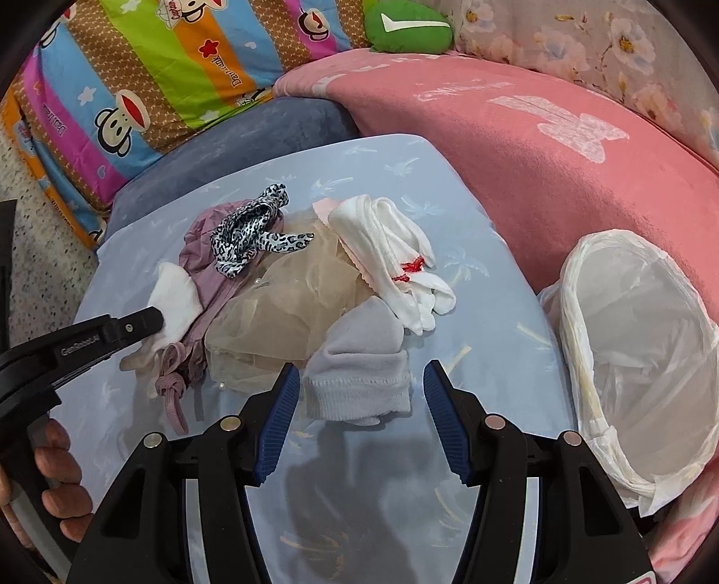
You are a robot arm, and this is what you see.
The point at x=403, y=221 is how far from the camera? Report lengths in mm. A rough figure will do. -> About 197mm.
Quick one: the point at x=558, y=114 nearer the lens than the point at x=314, y=139? Answer yes or no. -> Yes.
what depth is the point at x=152, y=176 at
Report lengths in mm. A rough figure will do. -> Maybe 565mm.
What's the as-the-crow-flies distance from the point at x=329, y=389 to the point at x=314, y=139? Report lengths in mm. A rough figure will do. -> ~663mm
